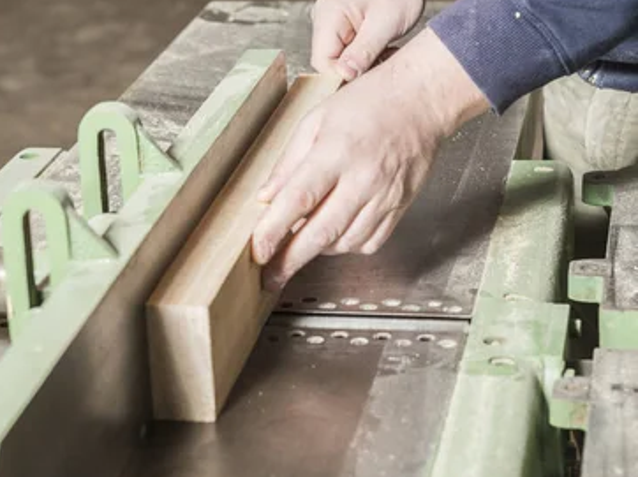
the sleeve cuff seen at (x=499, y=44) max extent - 0.09 m
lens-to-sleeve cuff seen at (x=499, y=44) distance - 1.55 m
